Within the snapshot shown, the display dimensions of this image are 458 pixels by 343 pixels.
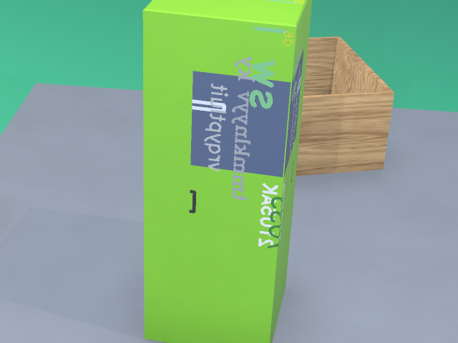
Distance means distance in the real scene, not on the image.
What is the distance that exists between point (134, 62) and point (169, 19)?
0.47m

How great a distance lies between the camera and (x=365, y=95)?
65.7 cm

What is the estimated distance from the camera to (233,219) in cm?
44.8

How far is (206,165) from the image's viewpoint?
0.44 m

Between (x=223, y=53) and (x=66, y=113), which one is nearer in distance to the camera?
(x=223, y=53)

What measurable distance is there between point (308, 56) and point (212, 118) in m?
0.36

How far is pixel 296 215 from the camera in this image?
0.63m

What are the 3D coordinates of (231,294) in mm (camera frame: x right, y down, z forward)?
(1, 67, 472)

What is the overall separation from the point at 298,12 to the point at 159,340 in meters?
0.21

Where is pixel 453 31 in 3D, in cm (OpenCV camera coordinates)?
(25.9, -16.2, 99.9)

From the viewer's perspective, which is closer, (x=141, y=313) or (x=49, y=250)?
(x=141, y=313)

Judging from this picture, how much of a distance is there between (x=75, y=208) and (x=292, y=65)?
0.890 ft

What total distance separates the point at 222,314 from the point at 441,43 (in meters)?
0.58

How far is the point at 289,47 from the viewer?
15.69 inches

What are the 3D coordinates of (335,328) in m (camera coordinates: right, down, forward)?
(0.064, 0.094, 0.516)

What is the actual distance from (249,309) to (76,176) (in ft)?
0.79

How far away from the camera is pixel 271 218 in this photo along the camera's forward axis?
0.44 metres

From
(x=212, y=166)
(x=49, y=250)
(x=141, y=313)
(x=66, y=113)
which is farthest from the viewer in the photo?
(x=66, y=113)

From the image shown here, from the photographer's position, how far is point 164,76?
1.371 feet

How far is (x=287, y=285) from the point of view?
0.55 metres

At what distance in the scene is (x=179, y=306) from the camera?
0.48 m

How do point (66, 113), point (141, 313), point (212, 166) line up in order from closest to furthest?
point (212, 166) < point (141, 313) < point (66, 113)
